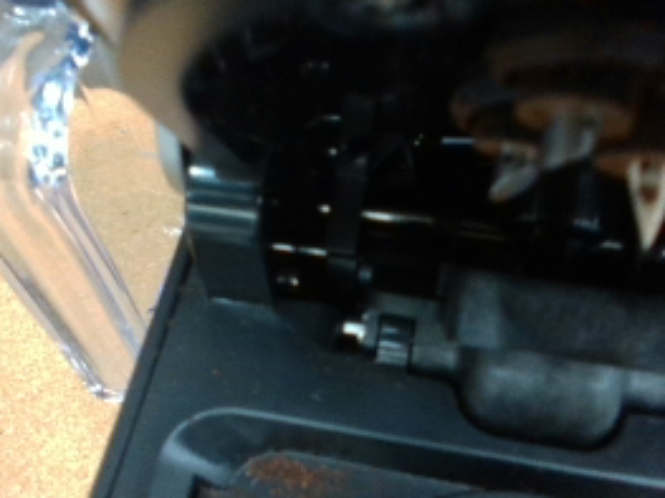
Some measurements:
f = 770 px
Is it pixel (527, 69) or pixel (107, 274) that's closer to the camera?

pixel (527, 69)

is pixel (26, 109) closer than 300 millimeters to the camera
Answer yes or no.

yes

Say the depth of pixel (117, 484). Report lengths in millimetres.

about 107 millimeters

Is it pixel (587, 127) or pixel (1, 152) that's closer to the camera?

pixel (587, 127)

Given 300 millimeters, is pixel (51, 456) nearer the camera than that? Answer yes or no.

no

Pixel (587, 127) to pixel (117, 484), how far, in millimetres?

about 80 millimeters

